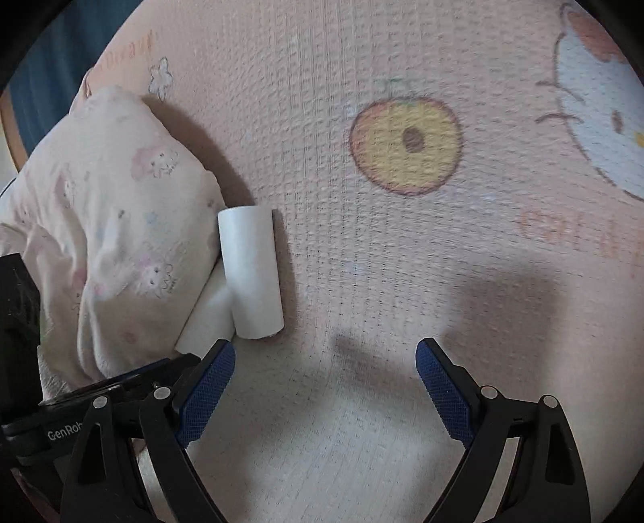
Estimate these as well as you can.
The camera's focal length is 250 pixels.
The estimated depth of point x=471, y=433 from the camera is 5.6 cm.
